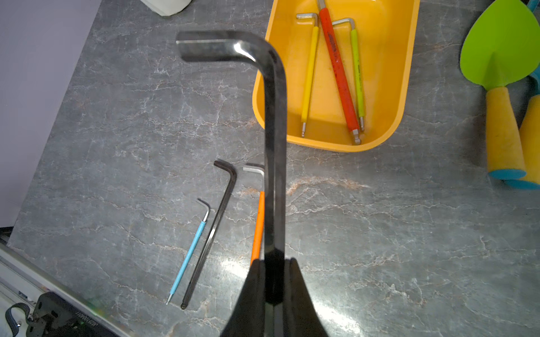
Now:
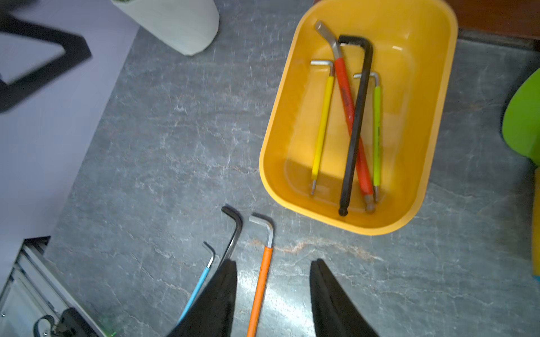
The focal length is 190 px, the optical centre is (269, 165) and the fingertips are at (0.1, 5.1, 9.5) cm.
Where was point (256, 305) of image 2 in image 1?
[256, 247]
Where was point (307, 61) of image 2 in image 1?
[291, 15]
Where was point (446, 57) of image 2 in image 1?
out of view
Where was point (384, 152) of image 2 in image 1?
[365, 87]
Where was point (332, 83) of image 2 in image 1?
[318, 31]
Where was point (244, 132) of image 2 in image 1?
[232, 88]
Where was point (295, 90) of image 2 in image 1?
[281, 42]
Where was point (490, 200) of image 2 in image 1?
[453, 123]
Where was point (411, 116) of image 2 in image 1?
[387, 54]
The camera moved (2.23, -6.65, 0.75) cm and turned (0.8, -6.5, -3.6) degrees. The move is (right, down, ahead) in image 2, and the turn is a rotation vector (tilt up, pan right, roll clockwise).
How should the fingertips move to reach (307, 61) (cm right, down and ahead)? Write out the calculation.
Same point in image 1: (291, 15)
Lens distortion: small, but non-square pixels can throw off triangulation
Depth ~ 27.3 cm
Right of the camera ~ 5.4 cm
Down from the camera ~ -14.0 cm
From the fingertips = (right, down, depth) - fingertips = (5.4, -14.0, 27.3) - (0.1, 5.1, 9.5) = (5.3, -19.1, 17.8) cm
Is that point where the fingertips would close? no
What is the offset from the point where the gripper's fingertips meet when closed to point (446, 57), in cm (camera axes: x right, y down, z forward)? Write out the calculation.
Same point in image 1: out of view, so can't triangulate
Depth ~ 17.7 cm
Right of the camera ~ 16.6 cm
Down from the camera ~ -9.5 cm
From the fingertips = (right, down, depth) - fingertips = (16.6, -9.5, 17.7) - (0.1, 5.1, 9.5) = (16.5, -14.6, 8.2) cm
Is that point where the fingertips would close? no
